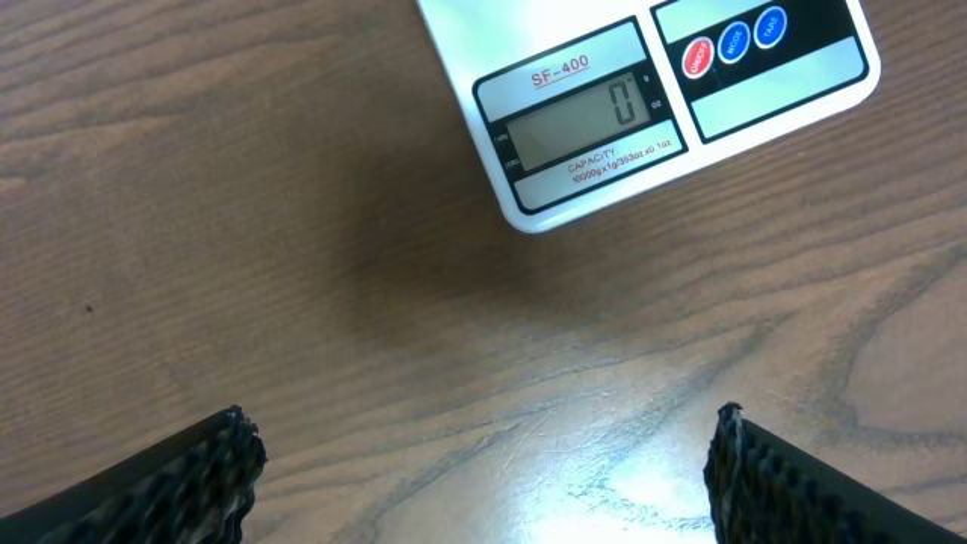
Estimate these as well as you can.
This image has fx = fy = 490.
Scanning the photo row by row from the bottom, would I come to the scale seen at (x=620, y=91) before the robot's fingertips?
No.
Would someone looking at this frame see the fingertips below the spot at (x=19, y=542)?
No.
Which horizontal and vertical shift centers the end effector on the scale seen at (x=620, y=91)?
Adjust 0.051 metres right and 0.052 metres up.
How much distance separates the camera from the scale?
Its depth is about 0.185 metres.
